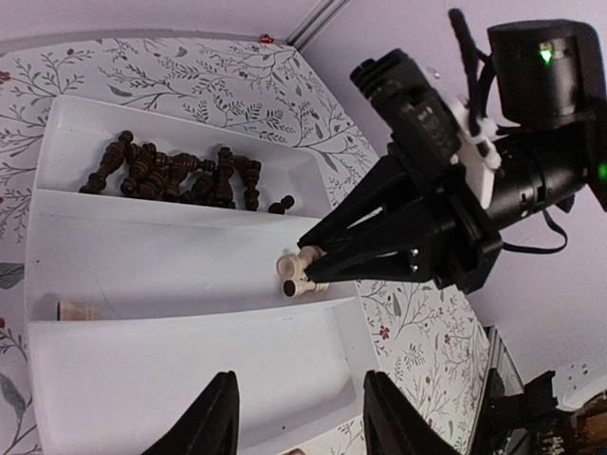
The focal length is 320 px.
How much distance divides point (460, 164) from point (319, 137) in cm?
30.4

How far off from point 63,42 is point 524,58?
1.305 ft

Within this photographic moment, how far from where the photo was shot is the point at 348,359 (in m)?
0.293

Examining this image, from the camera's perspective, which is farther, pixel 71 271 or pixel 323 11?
pixel 323 11

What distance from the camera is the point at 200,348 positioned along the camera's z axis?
8.30 inches

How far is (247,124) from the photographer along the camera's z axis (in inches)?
14.12

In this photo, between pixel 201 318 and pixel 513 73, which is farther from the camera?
pixel 201 318

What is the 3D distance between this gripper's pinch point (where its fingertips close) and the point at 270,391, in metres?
0.159

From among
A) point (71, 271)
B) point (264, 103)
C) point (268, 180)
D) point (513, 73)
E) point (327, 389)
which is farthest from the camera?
point (264, 103)

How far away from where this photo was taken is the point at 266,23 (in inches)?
19.63

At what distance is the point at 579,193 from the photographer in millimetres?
421

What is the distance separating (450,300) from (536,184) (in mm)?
387

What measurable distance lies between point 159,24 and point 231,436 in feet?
1.513

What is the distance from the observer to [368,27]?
20.42 inches

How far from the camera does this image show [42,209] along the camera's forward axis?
16.9 cm

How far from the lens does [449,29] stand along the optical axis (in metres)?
0.446

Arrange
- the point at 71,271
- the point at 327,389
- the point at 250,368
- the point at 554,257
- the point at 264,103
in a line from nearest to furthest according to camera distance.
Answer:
the point at 71,271
the point at 250,368
the point at 327,389
the point at 264,103
the point at 554,257

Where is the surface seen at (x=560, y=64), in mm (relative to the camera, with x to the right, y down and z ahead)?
(141, -86, 122)

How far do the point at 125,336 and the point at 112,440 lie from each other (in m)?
0.070

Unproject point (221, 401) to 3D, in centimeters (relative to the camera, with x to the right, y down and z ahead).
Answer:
(-2.1, 4.7, 7.5)

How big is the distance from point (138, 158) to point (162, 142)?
0.038m

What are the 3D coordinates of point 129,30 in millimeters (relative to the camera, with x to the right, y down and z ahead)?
(-217, -244, 321)

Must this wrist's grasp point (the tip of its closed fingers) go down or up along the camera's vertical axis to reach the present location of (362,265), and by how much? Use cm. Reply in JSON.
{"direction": "up", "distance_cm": 2.6}

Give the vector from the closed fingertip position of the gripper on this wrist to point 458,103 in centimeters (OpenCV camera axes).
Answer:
(6.0, -9.7, 1.4)

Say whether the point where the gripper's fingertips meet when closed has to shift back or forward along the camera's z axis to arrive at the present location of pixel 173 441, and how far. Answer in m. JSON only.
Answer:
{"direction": "back", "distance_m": 0.038}

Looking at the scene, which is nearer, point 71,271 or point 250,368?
point 71,271

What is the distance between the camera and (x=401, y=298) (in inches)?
15.91
